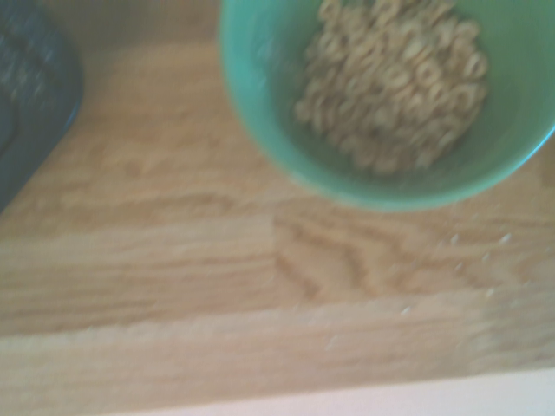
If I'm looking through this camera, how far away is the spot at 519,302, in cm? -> I'd estimate 29.3 centimeters.
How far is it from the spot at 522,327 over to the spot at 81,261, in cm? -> About 24.6 centimeters.
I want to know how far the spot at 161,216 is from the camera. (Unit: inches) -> 11.7 inches, roughly.
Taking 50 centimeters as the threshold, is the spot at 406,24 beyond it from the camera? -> no
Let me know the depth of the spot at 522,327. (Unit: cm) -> 29.1 centimeters or so.
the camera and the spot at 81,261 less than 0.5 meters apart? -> yes
